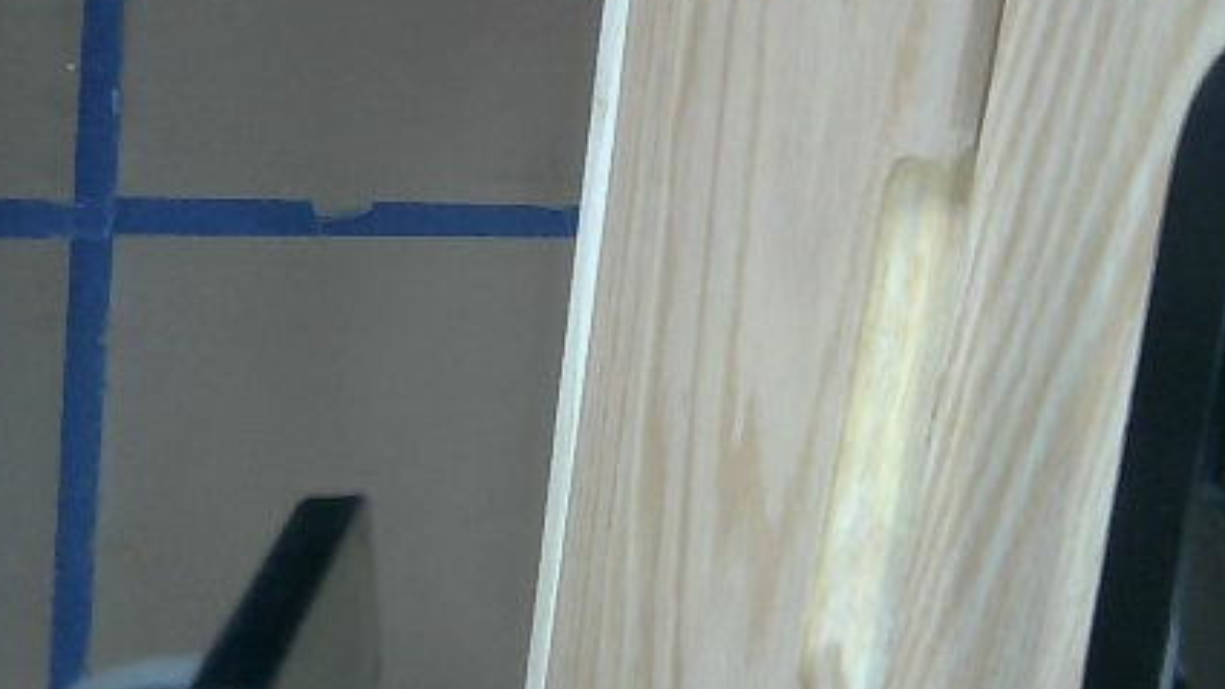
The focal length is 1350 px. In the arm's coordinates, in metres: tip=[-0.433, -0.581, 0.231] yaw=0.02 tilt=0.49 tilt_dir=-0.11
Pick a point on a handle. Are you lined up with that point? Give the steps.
Handle: pixel (874, 505)
Spot straight below the gripper: (327, 155)
Error right in the picture: about 0.062 m
Error up in the picture: about -0.044 m
Picture right, in the arm's axes = (cos(yaw), sin(yaw)) = (cos(0.02), sin(0.02)) = (1.000, 0.020)
Picture up, in the arm's axes = (-sin(yaw), cos(yaw)) = (-0.020, 1.000)
Move = error right * picture right + error up * picture up = 0.062 * (1.000, 0.020) + (-0.044) * (-0.020, 1.000) = (0.063, -0.043) m
Target = tip + move = (-0.433, -0.581) + (0.063, -0.043) = (-0.370, -0.624) m
Distance to move = sqrt(0.063^2 + (-0.043)^2) = 0.076 m
Lined up (within 0.02 m)? 0.076 >= 0.02, so no
